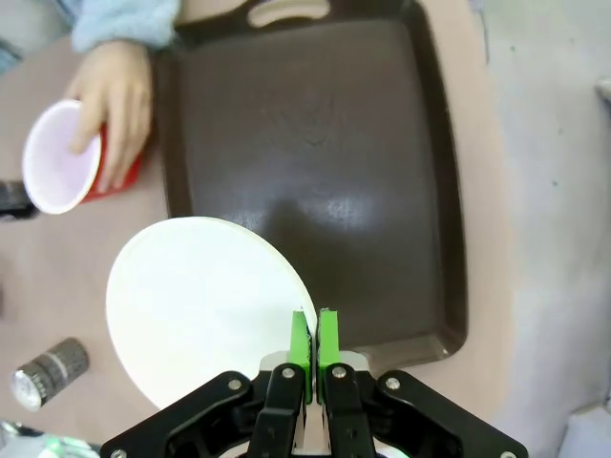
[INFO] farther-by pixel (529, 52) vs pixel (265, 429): 1.074 metres
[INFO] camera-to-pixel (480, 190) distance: 0.334 metres
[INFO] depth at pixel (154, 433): 0.073 metres
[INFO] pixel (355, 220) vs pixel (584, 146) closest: pixel (355, 220)
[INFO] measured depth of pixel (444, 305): 0.344 metres
